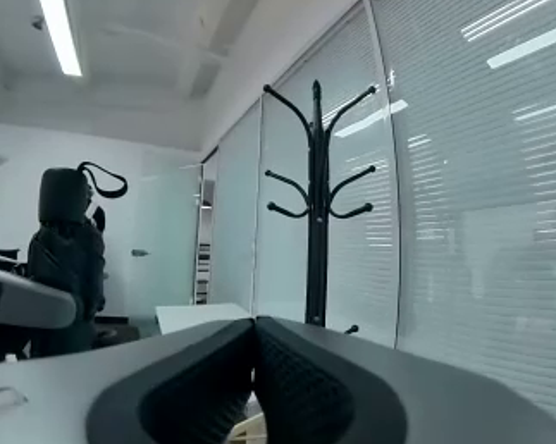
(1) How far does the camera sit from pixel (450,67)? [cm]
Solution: about 74.9 centimetres
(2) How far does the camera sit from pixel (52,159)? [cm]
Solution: about 296.9 centimetres
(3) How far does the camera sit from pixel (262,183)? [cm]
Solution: about 202.8 centimetres
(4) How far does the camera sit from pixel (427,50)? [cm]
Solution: about 81.5 centimetres
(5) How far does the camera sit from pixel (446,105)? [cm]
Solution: about 78.3 centimetres
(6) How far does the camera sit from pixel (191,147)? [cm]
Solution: about 391.9 centimetres
